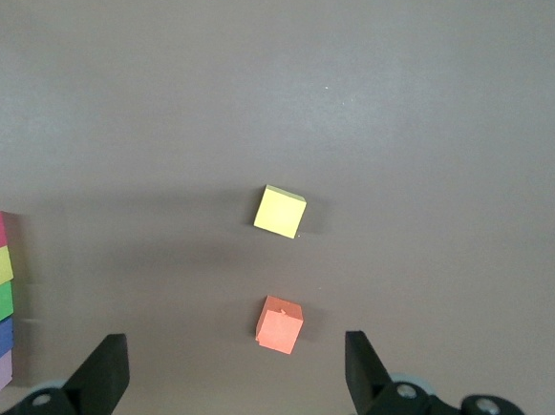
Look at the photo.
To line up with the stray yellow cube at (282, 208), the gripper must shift right.
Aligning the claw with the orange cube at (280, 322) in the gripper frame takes 43 mm right and 173 mm down.
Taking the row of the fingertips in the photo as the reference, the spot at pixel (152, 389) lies below it.
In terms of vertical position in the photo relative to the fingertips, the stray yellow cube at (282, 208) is further up.
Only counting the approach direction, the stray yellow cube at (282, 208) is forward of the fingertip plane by 382 mm.
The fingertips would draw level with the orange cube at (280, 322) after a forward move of 390 mm.
